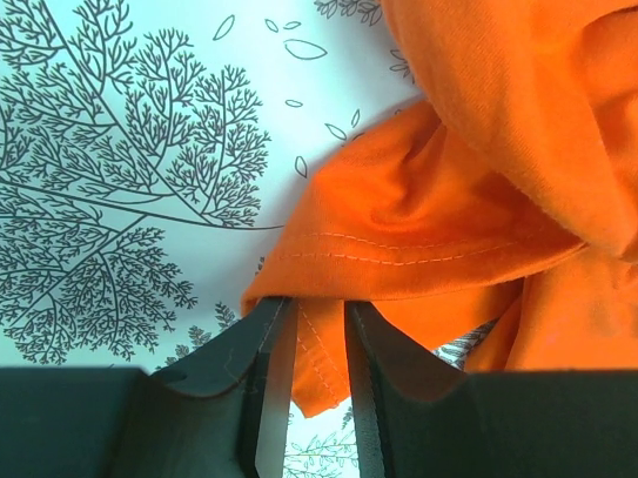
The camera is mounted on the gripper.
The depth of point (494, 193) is 133 millimeters.
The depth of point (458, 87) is 96 millimeters.
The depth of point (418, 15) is 94 millimeters.
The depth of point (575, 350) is 181 millimeters.
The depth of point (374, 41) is 123 millimeters.
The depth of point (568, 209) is 103 millimeters.
